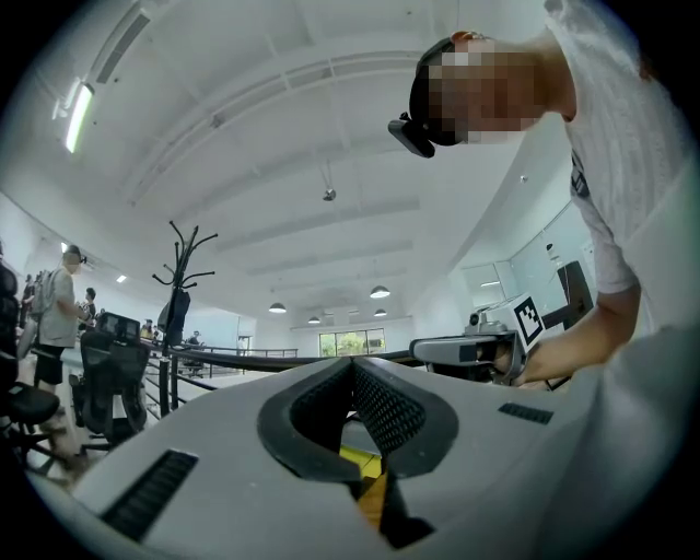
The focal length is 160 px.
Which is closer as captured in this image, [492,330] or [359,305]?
[492,330]

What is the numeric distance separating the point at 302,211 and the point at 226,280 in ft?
13.047

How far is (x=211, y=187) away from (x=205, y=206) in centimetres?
62.4

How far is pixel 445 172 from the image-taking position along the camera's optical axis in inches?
94.05

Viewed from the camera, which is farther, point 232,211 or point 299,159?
point 232,211

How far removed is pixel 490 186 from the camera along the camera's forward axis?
1.491 m

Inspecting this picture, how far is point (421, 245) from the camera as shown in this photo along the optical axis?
4840 mm

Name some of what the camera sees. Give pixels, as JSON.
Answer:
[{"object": "coat stand", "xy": [179, 273]}]

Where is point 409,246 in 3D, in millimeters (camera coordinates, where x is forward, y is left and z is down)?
(5043, -1837, -1069)

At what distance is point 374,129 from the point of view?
6.739ft

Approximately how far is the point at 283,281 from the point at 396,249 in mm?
4258

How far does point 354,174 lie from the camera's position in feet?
9.028

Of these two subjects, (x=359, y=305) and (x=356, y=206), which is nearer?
(x=356, y=206)

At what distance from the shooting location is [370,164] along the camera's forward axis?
263.2 cm

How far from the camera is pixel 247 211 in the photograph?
3267 millimetres

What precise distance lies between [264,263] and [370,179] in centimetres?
421.6

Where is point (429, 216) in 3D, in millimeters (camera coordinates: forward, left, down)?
(3822, -1964, -1632)

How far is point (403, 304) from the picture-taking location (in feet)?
24.714
